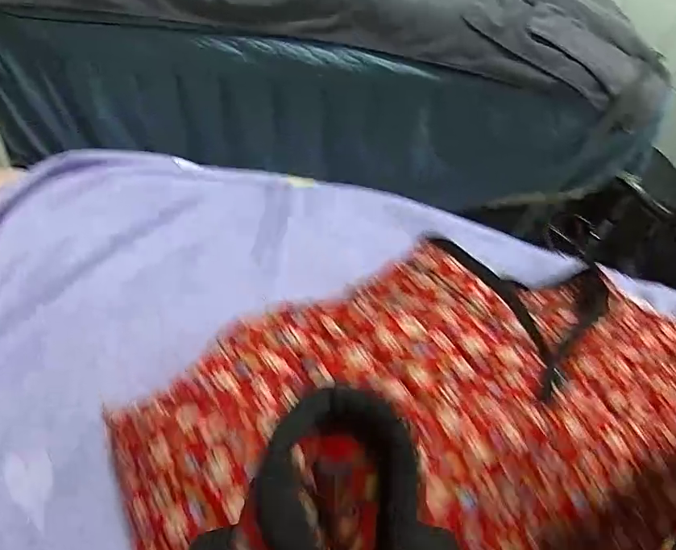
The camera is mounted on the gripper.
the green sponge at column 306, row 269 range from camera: No green sponge visible
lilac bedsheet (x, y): column 69, row 318
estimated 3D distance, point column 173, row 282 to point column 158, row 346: 4.6 centimetres
